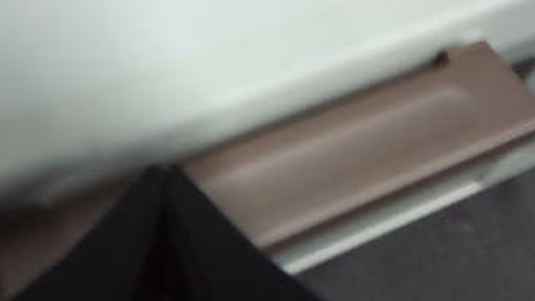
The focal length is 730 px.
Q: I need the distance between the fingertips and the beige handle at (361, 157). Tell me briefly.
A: 6 centimeters, roughly.
